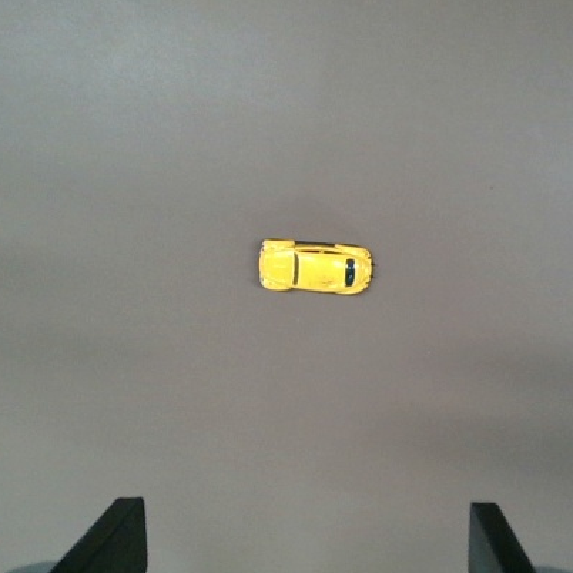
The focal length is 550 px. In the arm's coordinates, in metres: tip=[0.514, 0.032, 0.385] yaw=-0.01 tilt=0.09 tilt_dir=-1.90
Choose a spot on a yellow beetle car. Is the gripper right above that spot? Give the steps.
Yellow beetle car: pixel (339, 268)
Where the gripper would land: (344, 294)
Error right in the image ≈ -0.003 m
Error up in the image ≈ 0.029 m
Image right, in the arm's axes = (cos(yaw), sin(yaw)) = (cos(-0.01), sin(-0.01)) = (1.000, -0.010)
Image up, in the arm's axes = (-sin(yaw), cos(yaw)) = (0.010, 1.000)
Move = error right × image right + error up × image up = -0.003 × (1.000, -0.010) + 0.029 × (0.010, 1.000) = (-0.003, 0.029) m
Goal = tip + move = (0.514, 0.032) + (-0.003, 0.029) = (0.511, 0.061) m
Length of the move = √((-0.003)² + 0.029²) = 0.029 m
Lined up (within 0.02 m)? 0.029 ≥ 0.02, so no
